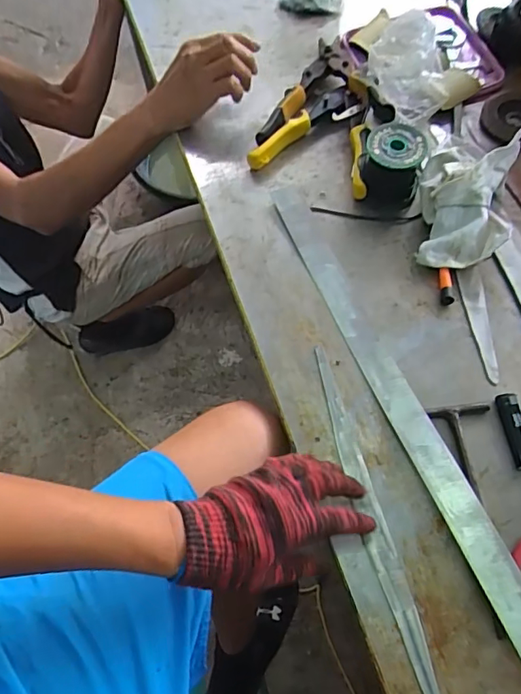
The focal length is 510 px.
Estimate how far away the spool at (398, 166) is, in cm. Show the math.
Endpoints: (394, 122), (394, 210)
True span ~ 10.8 cm
Span in the image = 210 - 122 = 88 px
Distance = focal length * true span / span in the image = 510 * 10.8 / 88 = 62.6 cm
